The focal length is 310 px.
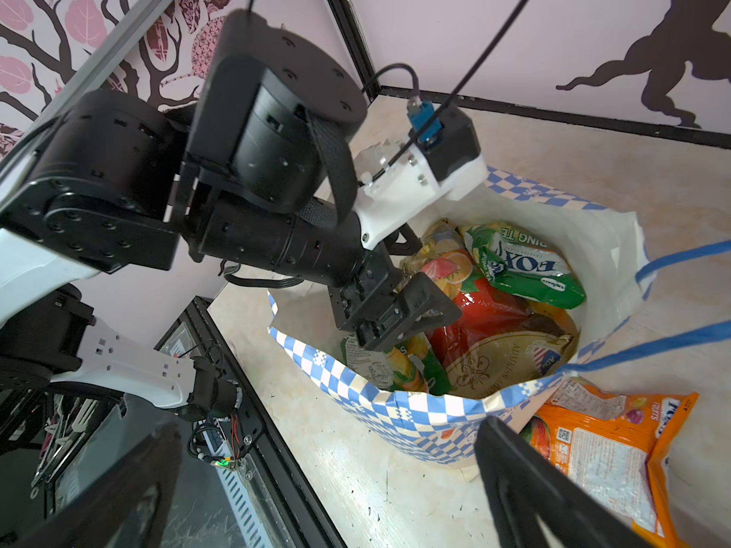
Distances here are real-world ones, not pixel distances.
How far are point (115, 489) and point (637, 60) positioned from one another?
0.702 metres

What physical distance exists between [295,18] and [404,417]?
0.774m

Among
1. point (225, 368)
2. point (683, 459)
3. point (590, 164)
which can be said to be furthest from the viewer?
point (225, 368)

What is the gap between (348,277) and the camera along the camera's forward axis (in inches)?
8.97

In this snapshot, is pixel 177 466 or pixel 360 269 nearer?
pixel 177 466

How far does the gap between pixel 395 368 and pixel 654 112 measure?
1.816 feet

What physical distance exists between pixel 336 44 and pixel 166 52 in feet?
1.317

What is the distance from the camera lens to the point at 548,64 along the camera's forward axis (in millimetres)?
558

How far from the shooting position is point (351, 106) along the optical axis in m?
0.142

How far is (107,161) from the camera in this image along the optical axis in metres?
0.131

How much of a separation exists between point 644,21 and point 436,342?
49.1 cm

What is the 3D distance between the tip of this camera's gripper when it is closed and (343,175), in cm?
10.0

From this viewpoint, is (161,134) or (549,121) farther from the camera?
(549,121)

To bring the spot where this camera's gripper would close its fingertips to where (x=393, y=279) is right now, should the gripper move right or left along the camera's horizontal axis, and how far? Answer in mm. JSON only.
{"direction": "right", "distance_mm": 29}

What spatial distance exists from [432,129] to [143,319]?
82.6cm

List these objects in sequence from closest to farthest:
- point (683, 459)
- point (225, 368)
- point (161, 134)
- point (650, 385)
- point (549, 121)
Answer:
point (161, 134), point (683, 459), point (650, 385), point (549, 121), point (225, 368)

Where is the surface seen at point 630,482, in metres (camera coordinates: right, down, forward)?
(0.233, 0.173, 0.312)

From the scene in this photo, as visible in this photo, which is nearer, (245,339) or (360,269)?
(360,269)

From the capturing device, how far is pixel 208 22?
0.540 metres

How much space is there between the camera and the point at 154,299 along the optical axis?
713 millimetres

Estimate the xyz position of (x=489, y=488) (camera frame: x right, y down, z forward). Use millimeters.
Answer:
(35, 59, 97)

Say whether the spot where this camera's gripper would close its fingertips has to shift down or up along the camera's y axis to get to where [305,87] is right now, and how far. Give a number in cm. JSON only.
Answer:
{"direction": "up", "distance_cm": 12.1}

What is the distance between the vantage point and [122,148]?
0.138 metres

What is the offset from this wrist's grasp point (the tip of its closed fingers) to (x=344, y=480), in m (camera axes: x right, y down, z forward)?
(-0.023, 0.237, 0.368)

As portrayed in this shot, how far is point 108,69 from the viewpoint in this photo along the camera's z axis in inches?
17.75

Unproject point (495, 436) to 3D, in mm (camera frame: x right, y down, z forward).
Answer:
(36, 43, 93)

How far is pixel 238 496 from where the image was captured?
0.508 metres
